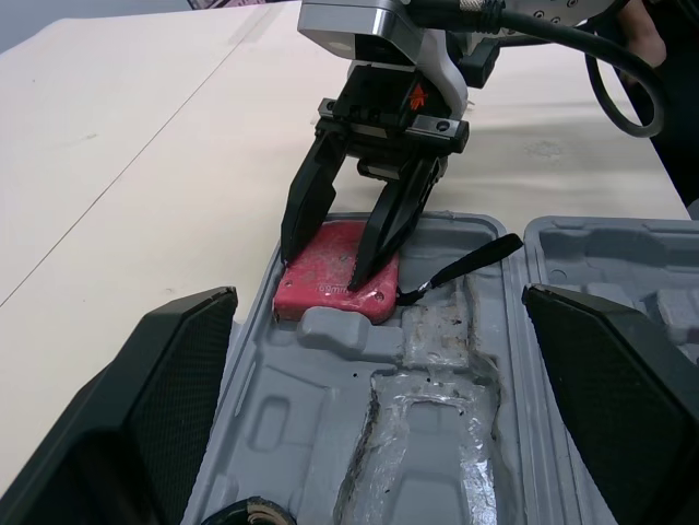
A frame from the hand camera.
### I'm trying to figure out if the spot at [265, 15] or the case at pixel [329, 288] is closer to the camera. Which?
the case at pixel [329, 288]

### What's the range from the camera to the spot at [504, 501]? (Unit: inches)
5.9 in

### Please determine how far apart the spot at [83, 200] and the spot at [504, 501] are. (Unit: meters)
0.353 m

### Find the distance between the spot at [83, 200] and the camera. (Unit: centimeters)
34.0 cm

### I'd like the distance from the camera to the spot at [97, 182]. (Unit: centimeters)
35.4 cm

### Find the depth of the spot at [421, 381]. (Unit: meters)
0.188 m

